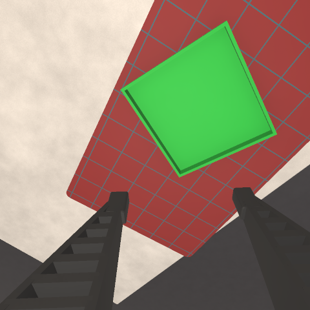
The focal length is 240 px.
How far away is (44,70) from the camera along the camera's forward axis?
0.29 m

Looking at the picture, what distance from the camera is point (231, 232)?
5.040ft

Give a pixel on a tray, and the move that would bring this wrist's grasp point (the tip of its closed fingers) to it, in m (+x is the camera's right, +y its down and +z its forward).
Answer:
(200, 103), offset (0.039, -0.081, 0.143)

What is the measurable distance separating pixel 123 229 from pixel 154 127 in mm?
192

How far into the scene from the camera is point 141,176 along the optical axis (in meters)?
0.34

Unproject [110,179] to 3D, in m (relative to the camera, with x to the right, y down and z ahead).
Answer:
(-0.065, 0.036, 0.348)

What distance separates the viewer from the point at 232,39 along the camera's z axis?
0.23 m

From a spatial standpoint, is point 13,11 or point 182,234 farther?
point 182,234

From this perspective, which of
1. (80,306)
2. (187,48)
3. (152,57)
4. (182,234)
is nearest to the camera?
(80,306)

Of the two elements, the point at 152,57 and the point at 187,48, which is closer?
the point at 187,48

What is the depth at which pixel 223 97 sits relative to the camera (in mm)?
264

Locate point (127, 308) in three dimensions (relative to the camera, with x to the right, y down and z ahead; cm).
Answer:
(-25.0, 137.6, 214.5)

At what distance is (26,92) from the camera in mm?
305

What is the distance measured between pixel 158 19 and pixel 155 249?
33.9 cm

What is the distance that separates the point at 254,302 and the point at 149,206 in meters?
1.99

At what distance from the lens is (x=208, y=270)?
1741 millimetres

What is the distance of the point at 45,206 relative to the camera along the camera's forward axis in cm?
39.6

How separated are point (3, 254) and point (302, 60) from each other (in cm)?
247.1
